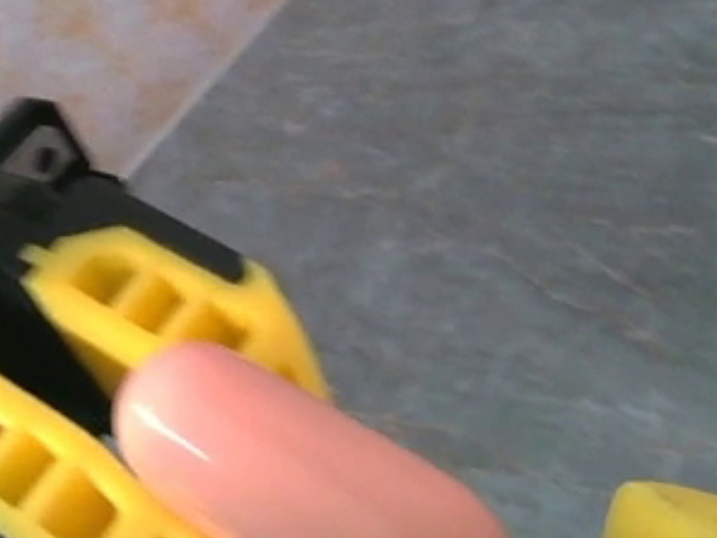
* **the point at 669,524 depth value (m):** 0.09
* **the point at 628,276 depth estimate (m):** 0.45
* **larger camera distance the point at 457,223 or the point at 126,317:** point at 457,223
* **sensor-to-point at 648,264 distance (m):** 0.45
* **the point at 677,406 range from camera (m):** 0.41
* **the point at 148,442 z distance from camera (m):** 0.13
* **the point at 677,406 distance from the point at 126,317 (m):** 0.30
